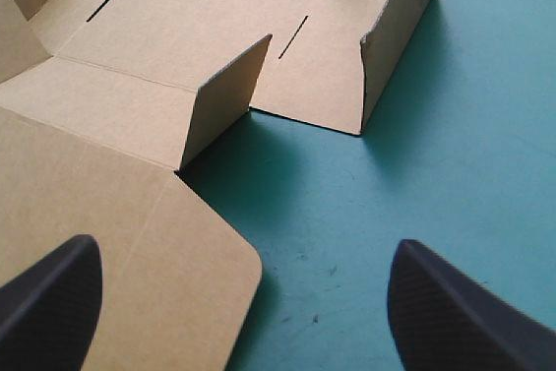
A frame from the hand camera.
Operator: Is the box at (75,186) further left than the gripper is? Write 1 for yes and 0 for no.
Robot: 1
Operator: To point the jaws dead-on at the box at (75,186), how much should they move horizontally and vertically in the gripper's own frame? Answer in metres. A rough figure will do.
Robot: 0.14 to the left, 0.10 down
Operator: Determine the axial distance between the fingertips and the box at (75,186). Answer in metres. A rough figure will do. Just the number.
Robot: 0.26
